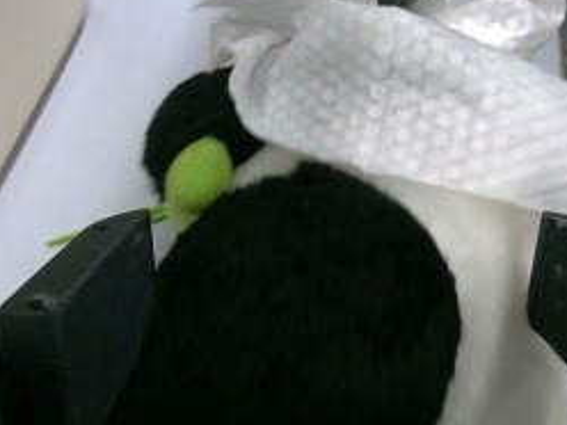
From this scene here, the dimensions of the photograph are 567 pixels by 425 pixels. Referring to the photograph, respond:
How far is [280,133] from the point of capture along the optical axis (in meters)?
0.11

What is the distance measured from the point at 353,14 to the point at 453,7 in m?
0.04

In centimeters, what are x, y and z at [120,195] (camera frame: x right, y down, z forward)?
(-8.3, -0.9, 25.7)

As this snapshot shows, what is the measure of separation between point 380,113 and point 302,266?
3.7 cm

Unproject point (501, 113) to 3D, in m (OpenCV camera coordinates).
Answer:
(0.045, -0.020, 0.100)

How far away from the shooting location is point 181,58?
288 millimetres

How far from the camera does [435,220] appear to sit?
11.1cm

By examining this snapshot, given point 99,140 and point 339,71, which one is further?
point 99,140

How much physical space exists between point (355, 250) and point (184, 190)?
4.1cm

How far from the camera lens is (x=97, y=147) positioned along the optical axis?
0.880 feet

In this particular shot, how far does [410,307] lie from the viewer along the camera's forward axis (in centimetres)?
10.4

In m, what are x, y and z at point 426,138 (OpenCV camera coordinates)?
(0.030, -0.016, 0.103)

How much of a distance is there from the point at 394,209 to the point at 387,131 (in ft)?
0.06

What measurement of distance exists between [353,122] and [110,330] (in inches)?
2.48

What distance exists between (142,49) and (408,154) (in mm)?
231

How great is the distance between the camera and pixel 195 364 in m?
0.09

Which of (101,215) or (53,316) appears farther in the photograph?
(101,215)

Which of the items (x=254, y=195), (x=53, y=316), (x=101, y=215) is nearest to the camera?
(x=53, y=316)

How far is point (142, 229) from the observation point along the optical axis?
0.09m

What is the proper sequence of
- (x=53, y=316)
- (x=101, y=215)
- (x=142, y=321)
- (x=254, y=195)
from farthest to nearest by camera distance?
(x=101, y=215) > (x=254, y=195) > (x=142, y=321) > (x=53, y=316)

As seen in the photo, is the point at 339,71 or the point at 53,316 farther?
the point at 339,71

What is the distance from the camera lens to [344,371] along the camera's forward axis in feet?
0.32

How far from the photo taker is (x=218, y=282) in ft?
0.36
